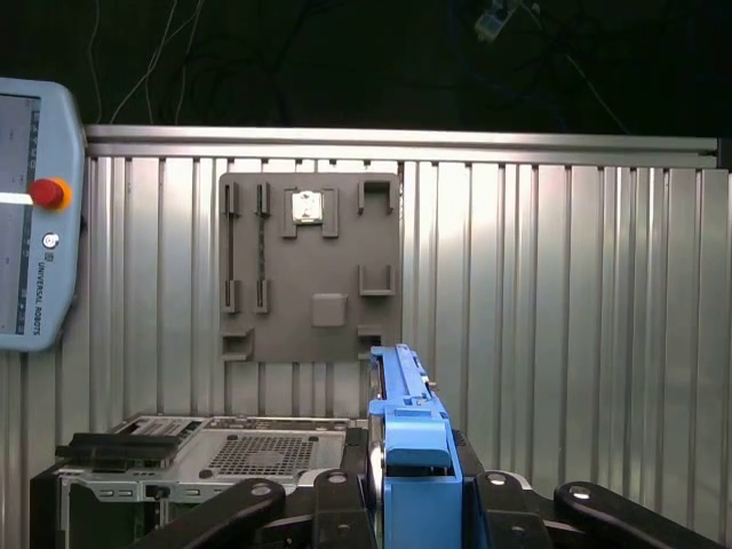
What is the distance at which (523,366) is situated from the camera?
1.765 ft

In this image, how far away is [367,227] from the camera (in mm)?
524

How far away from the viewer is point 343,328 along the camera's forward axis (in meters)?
0.524

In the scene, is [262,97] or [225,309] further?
[262,97]

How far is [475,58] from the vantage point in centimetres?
135.6

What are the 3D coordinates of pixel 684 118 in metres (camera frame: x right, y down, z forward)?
(0.984, -0.502, 1.382)

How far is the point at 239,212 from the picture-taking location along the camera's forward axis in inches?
20.32

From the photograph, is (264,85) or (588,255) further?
(264,85)

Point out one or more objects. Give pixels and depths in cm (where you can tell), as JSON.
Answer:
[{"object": "table", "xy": [573, 342], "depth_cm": 53.9}, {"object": "disk", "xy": [404, 399]}]

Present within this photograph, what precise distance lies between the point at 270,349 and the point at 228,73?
1.100 metres

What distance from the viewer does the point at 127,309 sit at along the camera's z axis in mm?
527

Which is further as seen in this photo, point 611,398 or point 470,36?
point 470,36

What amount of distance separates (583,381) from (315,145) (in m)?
0.426

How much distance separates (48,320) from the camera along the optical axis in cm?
48.9

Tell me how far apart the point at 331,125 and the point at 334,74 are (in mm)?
148

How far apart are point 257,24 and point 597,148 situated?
3.785ft

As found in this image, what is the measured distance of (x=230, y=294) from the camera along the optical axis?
0.503m

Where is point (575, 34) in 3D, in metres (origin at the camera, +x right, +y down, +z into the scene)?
(0.638, -0.749, 1.362)
